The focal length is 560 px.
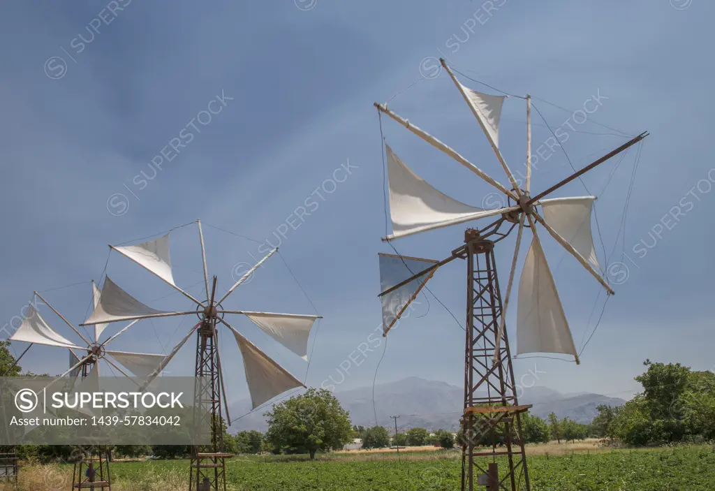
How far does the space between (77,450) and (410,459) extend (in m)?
26.3

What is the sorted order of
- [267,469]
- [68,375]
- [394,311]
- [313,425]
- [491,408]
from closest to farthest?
[491,408] → [394,311] → [68,375] → [267,469] → [313,425]

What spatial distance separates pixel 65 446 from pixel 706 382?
2431 inches

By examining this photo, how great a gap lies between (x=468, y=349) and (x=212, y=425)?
1090 cm

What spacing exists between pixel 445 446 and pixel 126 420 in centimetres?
6131

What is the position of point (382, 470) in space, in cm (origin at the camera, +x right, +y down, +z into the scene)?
(159, 1438, 3556)

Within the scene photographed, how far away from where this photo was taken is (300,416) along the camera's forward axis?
58406 mm

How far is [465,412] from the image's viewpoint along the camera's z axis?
42.1 ft

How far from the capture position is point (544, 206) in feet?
47.3

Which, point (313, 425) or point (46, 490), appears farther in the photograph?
point (313, 425)

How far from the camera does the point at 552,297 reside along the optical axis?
1391cm

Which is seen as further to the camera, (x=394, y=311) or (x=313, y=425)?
(x=313, y=425)

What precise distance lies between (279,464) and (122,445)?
93.8ft

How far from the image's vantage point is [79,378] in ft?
87.2

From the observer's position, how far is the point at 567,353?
1395 cm

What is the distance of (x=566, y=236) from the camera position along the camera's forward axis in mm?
14516

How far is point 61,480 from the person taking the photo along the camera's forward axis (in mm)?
30938

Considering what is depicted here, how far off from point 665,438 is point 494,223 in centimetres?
4159

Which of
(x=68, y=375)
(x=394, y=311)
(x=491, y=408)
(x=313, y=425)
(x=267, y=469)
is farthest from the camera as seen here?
(x=313, y=425)

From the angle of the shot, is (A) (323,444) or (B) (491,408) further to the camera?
(A) (323,444)

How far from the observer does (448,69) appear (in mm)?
15062

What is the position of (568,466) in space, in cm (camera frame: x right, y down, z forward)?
(1184, 1241, 3128)

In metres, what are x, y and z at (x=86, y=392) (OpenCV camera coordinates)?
(-12.63, 6.82, 25.88)
